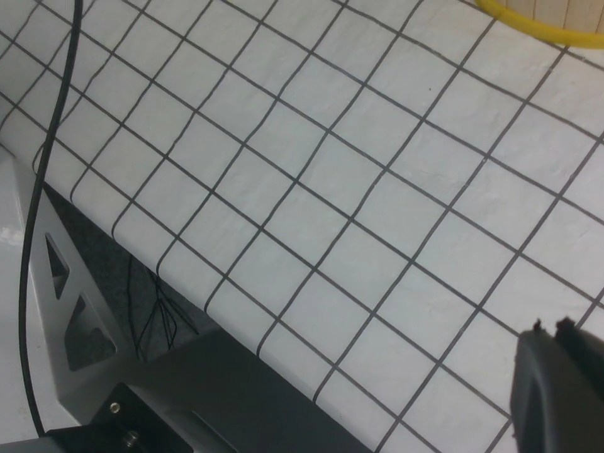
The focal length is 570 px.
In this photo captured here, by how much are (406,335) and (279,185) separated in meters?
0.131

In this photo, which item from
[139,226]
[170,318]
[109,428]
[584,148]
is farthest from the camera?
[170,318]

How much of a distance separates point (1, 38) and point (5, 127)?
3.40 inches

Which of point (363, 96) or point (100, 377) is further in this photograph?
point (100, 377)

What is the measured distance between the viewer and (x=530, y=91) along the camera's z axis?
0.345 metres

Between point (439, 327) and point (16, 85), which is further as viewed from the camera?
point (16, 85)

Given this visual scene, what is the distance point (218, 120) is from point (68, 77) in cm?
14.1

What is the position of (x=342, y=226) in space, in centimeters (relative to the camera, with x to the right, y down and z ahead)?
(2.6, 0.0, 36.5)

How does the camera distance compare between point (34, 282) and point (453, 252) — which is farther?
point (34, 282)

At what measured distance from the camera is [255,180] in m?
0.393

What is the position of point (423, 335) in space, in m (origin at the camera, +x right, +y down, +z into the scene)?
(0.072, 0.064, 0.333)

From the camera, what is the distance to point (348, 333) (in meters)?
0.348

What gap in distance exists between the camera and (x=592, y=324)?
30.5 centimetres

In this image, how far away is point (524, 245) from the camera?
32.6cm

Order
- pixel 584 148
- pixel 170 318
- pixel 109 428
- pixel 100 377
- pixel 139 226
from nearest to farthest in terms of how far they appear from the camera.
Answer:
pixel 584 148
pixel 109 428
pixel 139 226
pixel 100 377
pixel 170 318

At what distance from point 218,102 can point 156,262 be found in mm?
122

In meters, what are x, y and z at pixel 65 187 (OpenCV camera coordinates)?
(-0.179, -0.029, 0.446)

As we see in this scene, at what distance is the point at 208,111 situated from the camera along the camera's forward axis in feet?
1.374

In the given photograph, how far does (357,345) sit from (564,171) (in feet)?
0.522

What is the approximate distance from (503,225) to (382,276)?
3.08 inches

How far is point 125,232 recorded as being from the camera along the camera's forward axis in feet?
1.374

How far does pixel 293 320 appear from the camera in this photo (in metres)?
0.362

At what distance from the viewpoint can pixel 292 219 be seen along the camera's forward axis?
1.239 feet
